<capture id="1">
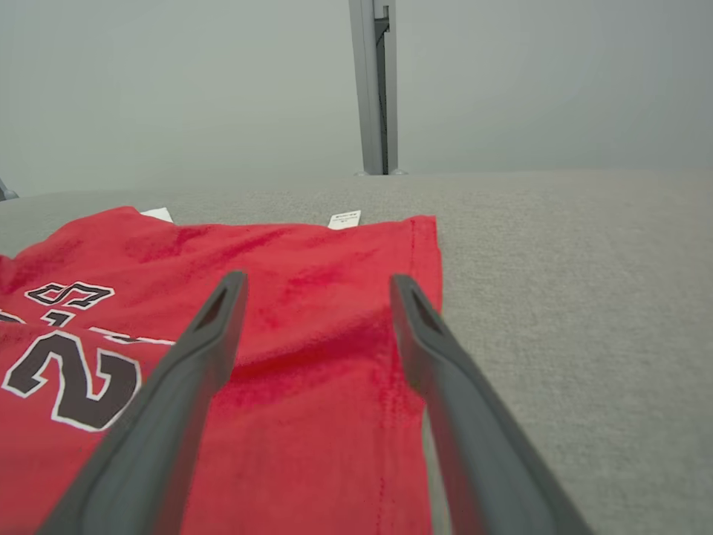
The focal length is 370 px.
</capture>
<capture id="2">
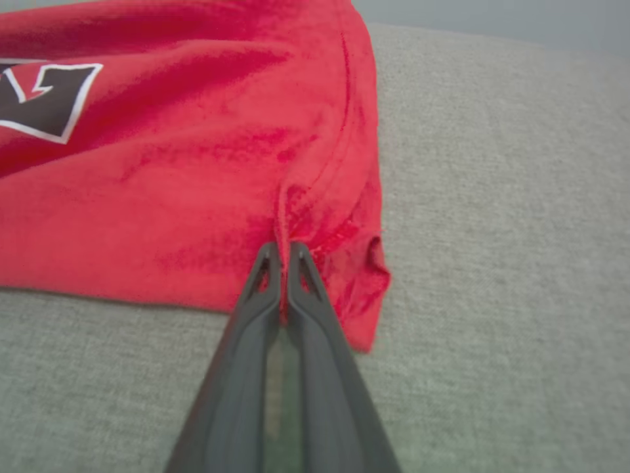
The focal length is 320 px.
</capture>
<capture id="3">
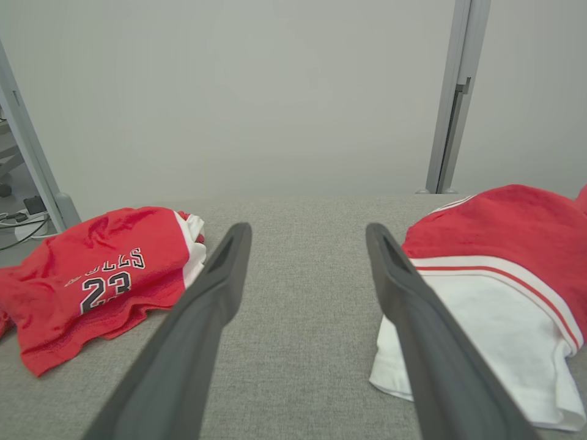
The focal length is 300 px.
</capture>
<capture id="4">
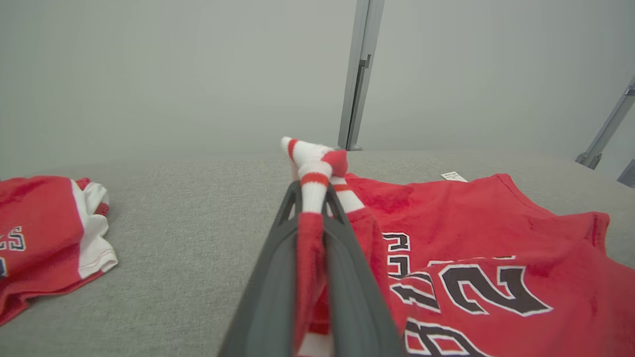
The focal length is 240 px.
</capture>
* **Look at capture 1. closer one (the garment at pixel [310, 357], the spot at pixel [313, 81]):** the garment at pixel [310, 357]
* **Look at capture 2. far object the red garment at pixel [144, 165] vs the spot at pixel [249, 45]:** the spot at pixel [249, 45]
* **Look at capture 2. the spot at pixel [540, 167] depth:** 15 cm
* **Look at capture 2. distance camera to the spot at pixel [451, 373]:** 10 cm
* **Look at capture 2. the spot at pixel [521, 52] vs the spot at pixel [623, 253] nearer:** the spot at pixel [623, 253]
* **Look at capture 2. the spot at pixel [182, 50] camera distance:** 14 cm
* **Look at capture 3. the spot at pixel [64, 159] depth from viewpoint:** 79 cm
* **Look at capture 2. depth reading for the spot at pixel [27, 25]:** 14 cm
